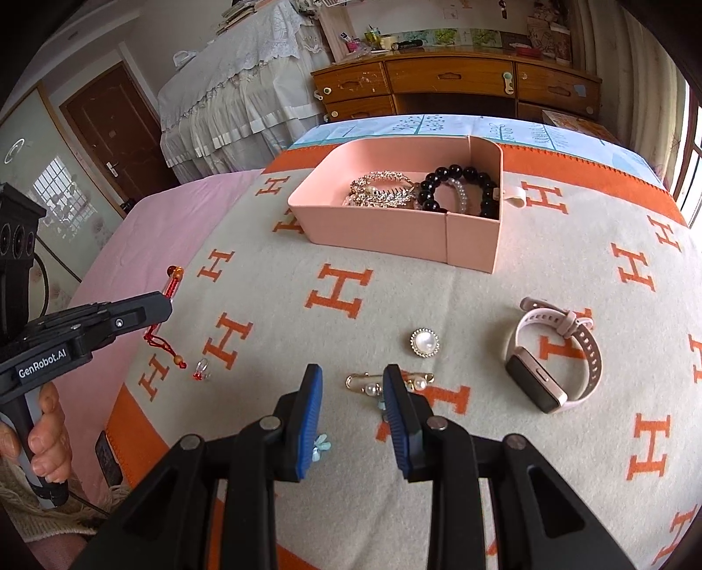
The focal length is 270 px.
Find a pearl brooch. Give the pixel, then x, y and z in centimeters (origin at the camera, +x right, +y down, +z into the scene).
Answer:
(424, 343), at (4.5, 2.5, 16.0)

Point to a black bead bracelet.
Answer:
[458,172]

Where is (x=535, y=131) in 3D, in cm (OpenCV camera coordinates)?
(28.3, -26.4, 27.9)

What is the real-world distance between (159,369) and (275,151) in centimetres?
133.9

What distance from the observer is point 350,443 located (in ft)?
0.471

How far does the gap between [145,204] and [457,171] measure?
1.697 metres

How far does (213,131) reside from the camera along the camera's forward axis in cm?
119.8

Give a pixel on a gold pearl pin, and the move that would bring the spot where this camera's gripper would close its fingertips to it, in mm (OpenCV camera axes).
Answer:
[373, 386], offset (12, 14, 26)

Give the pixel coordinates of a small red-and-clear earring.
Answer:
(201, 371)

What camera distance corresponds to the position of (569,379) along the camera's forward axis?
0.392ft

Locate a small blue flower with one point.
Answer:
[320,445]

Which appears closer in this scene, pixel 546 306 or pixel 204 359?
pixel 546 306

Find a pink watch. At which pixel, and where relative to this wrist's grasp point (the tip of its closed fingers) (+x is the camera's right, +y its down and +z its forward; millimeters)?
(553, 355), offset (125, -3, 2)

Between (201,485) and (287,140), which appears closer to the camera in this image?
(201,485)

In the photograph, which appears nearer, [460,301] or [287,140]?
[460,301]

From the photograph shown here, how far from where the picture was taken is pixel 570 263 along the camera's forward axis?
0.158 m

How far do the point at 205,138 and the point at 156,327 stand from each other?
1709 millimetres

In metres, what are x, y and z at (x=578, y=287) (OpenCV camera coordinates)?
(0.169, -0.011, 0.146)

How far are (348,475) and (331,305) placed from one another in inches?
4.80

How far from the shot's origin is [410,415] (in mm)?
83

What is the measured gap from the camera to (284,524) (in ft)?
0.400

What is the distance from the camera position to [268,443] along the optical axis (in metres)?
0.069

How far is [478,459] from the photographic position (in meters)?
0.064
